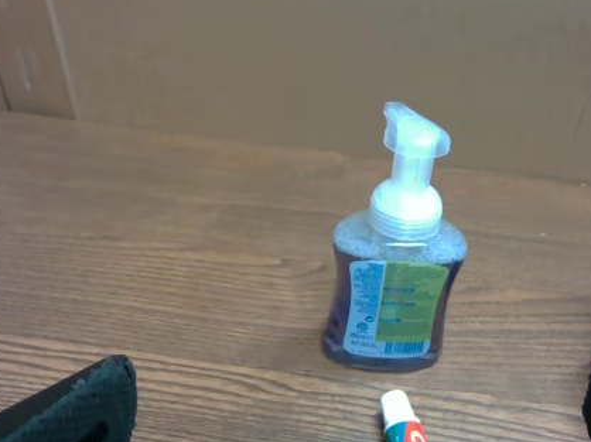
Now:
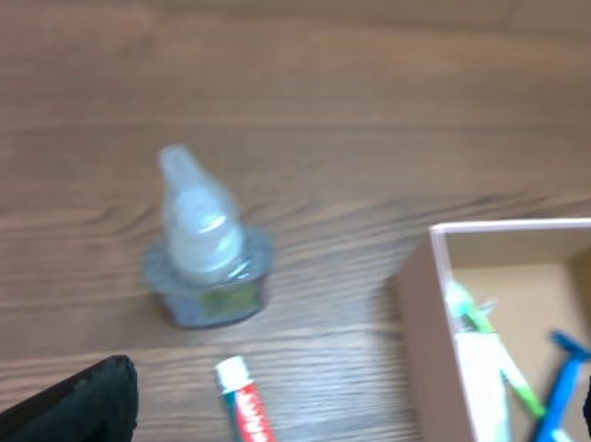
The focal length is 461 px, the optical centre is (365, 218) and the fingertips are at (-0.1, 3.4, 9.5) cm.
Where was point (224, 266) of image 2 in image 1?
[422, 219]
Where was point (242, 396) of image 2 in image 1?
[406, 431]
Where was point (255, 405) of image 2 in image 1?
out of view
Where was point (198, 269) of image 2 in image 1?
[395, 212]
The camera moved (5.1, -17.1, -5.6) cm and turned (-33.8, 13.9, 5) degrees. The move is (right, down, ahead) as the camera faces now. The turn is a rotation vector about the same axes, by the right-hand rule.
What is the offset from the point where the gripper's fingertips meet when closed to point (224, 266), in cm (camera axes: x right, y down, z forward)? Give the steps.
Match in image 1: (422, 219)
Lens distortion: small
Without the rotation = (422, 219) rotated by (33.8, -13.9, -5) degrees = (292, -91)
Shift in y = -91 - 266 = -357 px
Pixels from centre = -91 - 218 = -309 px
Depth = (focal length * move down - pixels from centre * move ahead) / shift = (461 * (-17.1) - (-309) * (-5.6)) / (-357) = (-7883.1 - 1730.4) / (-357) = -9613.5 / (-357) = 26.9 cm
Right of the camera = (x - centre x) * depth / focal length = (224 - 365) * 26.9 / 461 = -8.2 cm
Down from the camera = (y - centre y) * depth / focal length = (266 - 218) * 26.9 / 461 = 2.8 cm
Offset = (right, down, depth) - fingertips = (-8.2, 2.8, 26.9) - (-0.1, 3.4, 9.5) = (-8.1, -0.6, 17.4) cm
Is that point where the fingertips would close? no
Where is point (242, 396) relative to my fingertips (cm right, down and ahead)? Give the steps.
Match in image 1: (406, 431)
Lens distortion: small
Without the rotation = (406, 431) rotated by (33.8, -13.9, -5) degrees = (297, 145)
Shift in y = 145 - 396 = -251 px
Pixels from centre = 145 - 218 = -73 px
Depth = (focal length * move down - pixels from centre * move ahead) / shift = (461 * (-17.1) - (-73) * (-5.6)) / (-251) = (-7883.1 - 408.8) / (-251) = -8291.9 / (-251) = 33.0 cm
Right of the camera ~ -8.9 cm
Down from the camera ~ 12.9 cm
Offset = (right, down, depth) - fingertips = (-8.9, 12.9, 33.0) - (-0.1, 3.4, 9.5) = (-8.8, 9.5, 23.5) cm
Is that point where the fingertips would close? no
